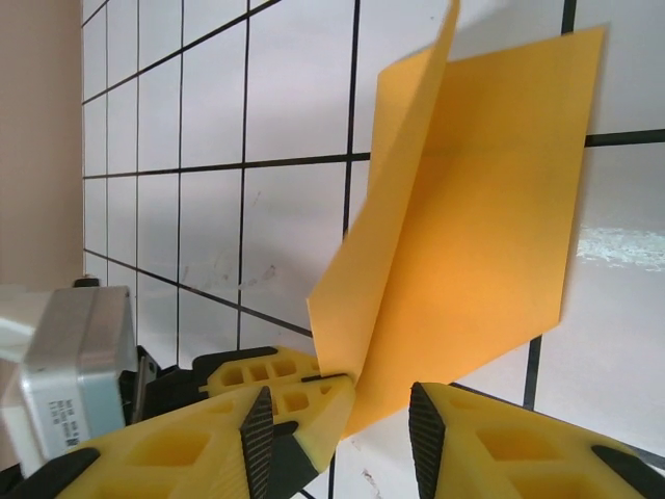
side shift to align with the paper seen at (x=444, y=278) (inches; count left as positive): -1.8
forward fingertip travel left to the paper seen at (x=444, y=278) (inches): 3.4
